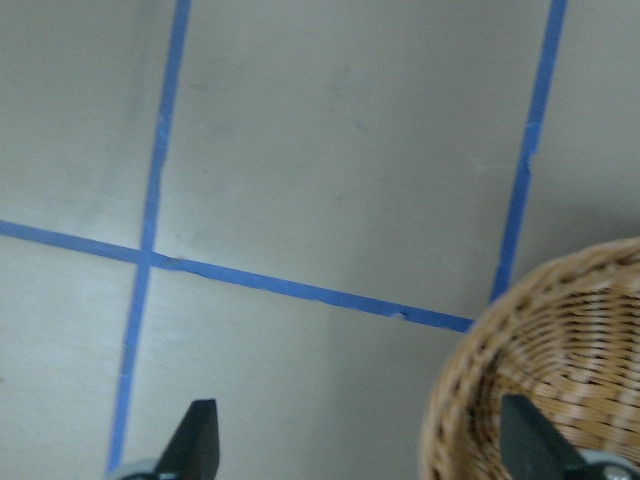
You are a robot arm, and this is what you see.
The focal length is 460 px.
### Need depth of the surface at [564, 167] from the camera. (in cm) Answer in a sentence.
It's roughly 29.2 cm from the lens.

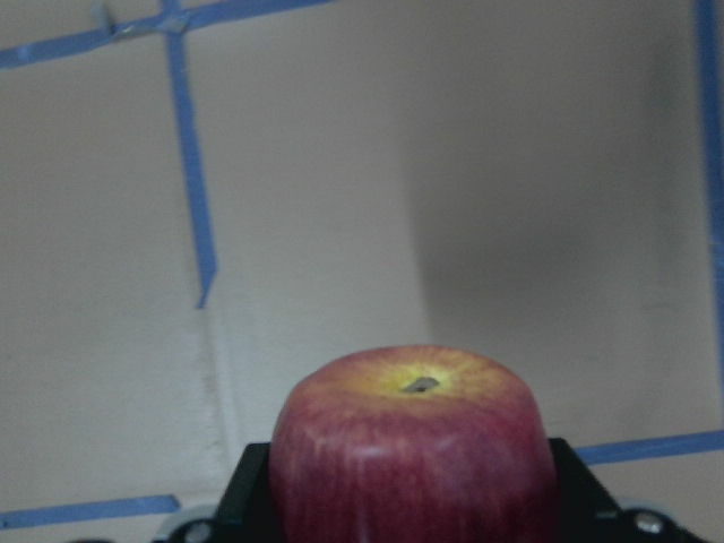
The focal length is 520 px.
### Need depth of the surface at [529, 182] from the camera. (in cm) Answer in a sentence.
It's roughly 24.6 cm from the lens.

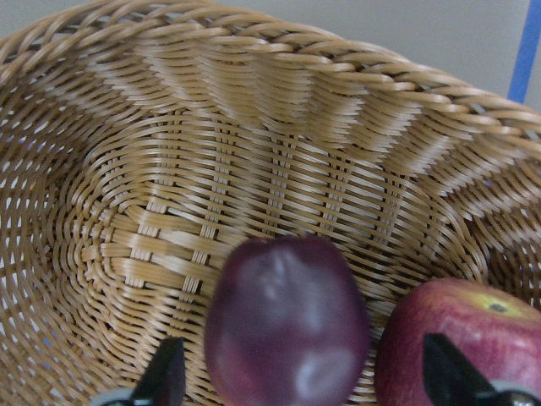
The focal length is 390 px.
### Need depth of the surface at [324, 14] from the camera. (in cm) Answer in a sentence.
It's roughly 22.2 cm from the lens.

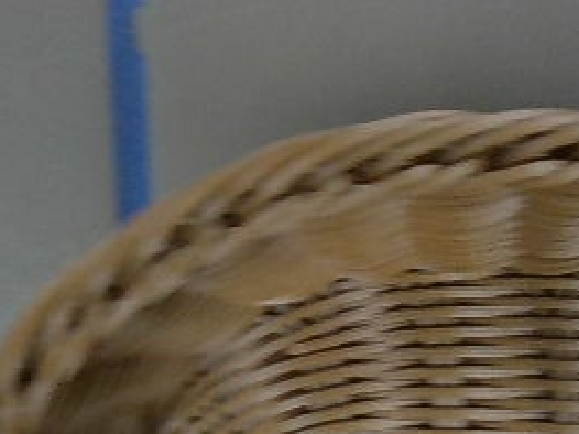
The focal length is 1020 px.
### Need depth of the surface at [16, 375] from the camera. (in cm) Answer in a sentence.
It's roughly 21.3 cm from the lens.

